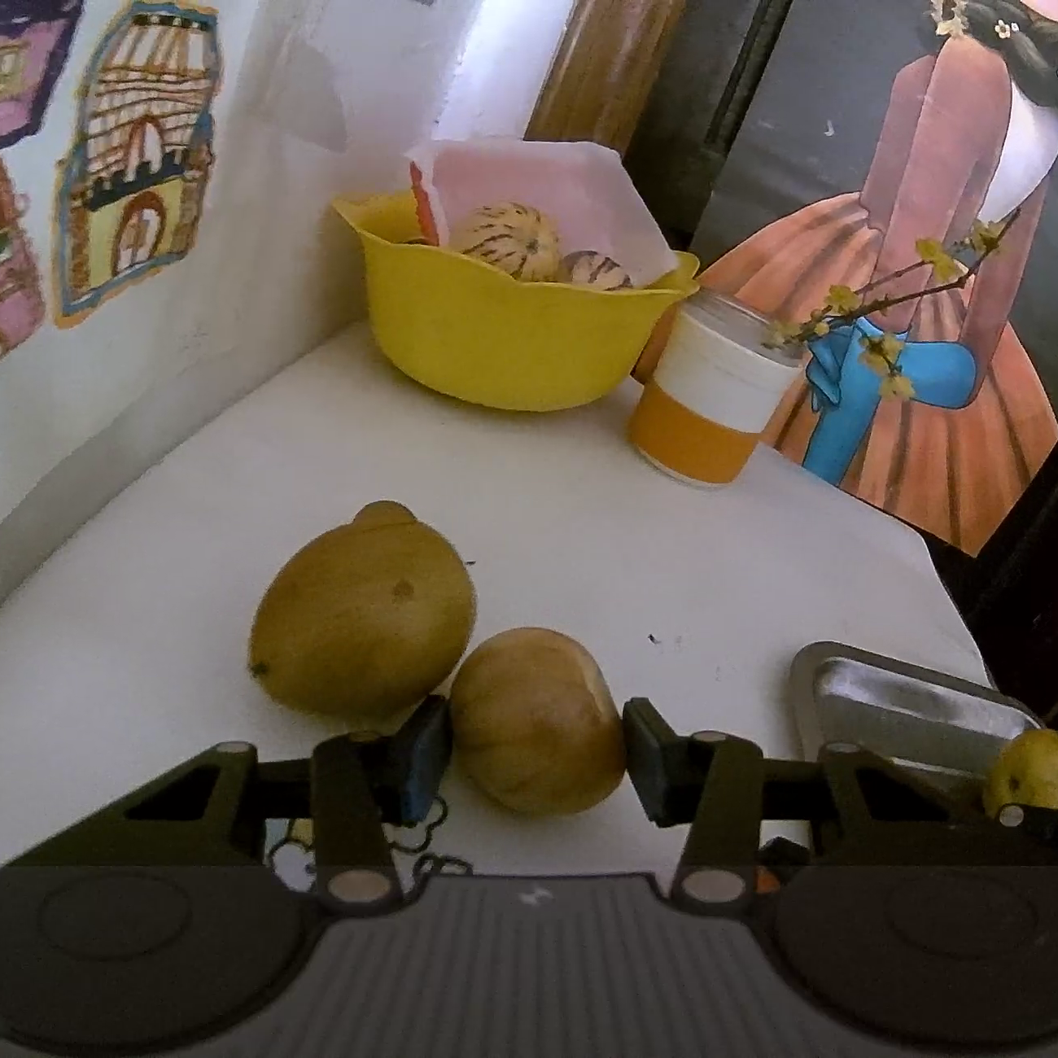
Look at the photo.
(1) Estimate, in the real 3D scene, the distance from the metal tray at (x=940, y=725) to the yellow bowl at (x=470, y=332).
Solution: 313 millimeters.
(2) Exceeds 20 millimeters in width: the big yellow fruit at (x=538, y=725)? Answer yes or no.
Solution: Yes.
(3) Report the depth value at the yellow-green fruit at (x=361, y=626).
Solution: 140 millimeters.
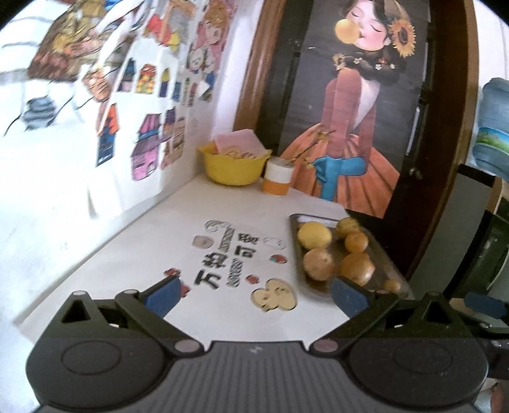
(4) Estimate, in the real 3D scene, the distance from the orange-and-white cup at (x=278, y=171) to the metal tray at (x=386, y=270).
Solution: 400 millimeters.
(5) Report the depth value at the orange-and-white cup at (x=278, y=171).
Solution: 664 millimeters.
